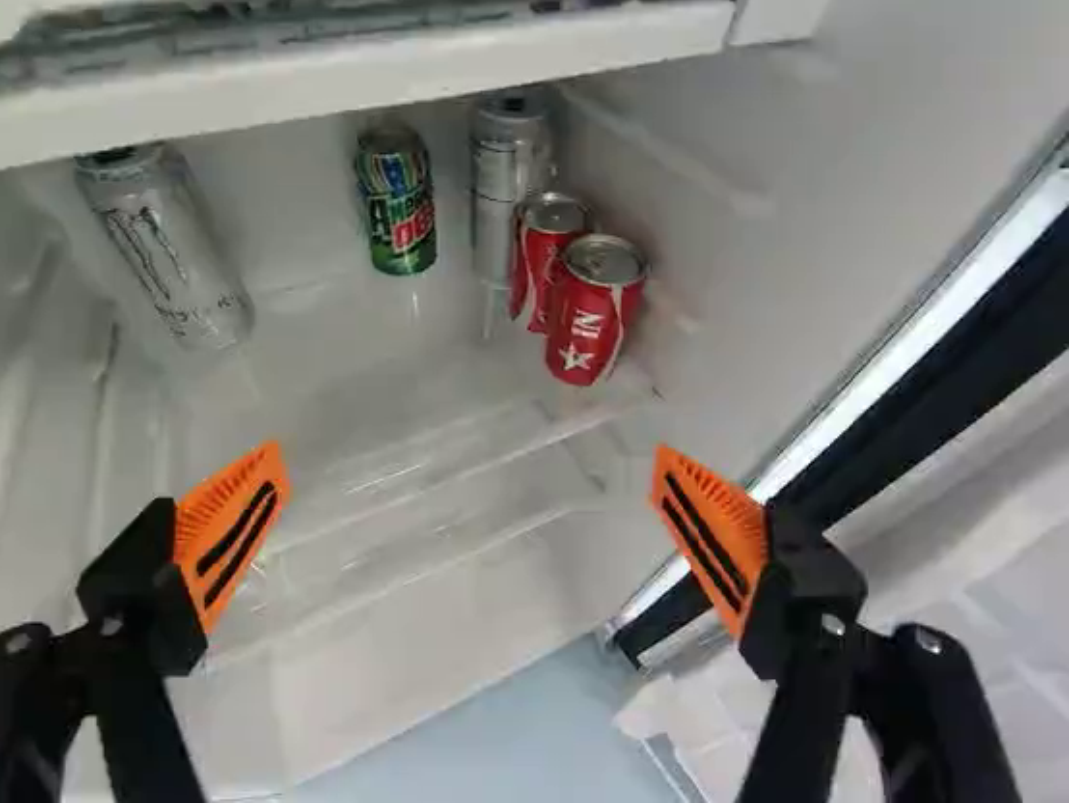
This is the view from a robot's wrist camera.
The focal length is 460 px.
**The green can at [396, 197]: how long?**
12.6 centimeters

**Do you know how wide the green can at [396, 197] is?**
6.1 centimeters

**Say how far the white panel at [300, 80] is from the green can at [396, 197].**
26.3 centimeters

**What's nearer the camera in this picture, the tall silver can at [508, 174] or the white panel at [300, 80]?**
The white panel

**From the camera, how far is the green can at [396, 197]?**
38.3 centimeters

